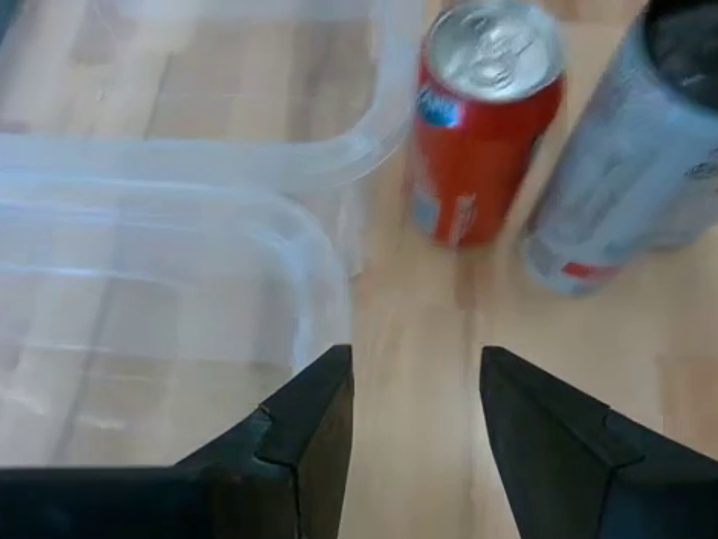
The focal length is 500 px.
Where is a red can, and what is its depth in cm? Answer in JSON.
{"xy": [485, 124], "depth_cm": 19.0}
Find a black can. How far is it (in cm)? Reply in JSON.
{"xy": [675, 138], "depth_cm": 14.9}
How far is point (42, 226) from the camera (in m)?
0.31
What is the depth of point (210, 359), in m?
0.27
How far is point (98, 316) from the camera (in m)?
0.28
